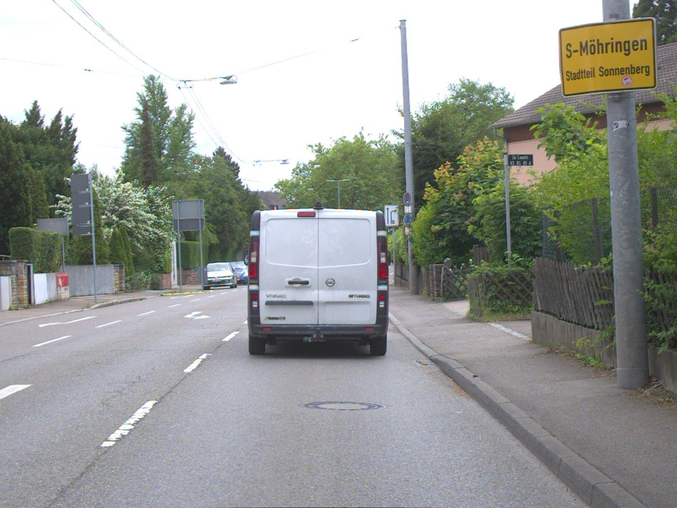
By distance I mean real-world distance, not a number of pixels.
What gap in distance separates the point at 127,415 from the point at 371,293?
20.8 feet

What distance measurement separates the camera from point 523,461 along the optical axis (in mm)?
9931

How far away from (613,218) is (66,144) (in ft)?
207

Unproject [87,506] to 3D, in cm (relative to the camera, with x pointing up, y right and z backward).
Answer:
(-141, -141, -815)

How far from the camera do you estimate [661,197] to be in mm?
14574

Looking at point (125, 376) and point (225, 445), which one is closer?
point (225, 445)

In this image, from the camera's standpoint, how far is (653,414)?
11279 mm

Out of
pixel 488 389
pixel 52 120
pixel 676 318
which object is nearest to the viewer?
pixel 676 318

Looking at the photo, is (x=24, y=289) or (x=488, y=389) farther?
(x=24, y=289)

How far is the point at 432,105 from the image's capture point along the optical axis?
4603 centimetres

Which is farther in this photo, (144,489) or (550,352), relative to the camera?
(550,352)

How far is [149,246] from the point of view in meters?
68.6

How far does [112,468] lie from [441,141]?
36.5 meters

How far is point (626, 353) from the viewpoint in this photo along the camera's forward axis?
46.0ft

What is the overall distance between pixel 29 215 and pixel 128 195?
60.8 ft

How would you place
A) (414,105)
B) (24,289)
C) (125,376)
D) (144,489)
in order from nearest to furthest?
(144,489) → (125,376) → (24,289) → (414,105)

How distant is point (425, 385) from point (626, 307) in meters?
2.32

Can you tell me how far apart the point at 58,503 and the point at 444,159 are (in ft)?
124

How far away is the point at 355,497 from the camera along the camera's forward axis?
8.46 meters

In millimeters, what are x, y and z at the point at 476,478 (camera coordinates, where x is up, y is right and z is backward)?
(-1397, 865, -9124)

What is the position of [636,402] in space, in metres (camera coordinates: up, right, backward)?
(-1.21, 2.45, -11.95)

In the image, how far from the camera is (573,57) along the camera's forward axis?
12.6 metres

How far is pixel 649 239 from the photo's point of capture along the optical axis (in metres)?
16.4
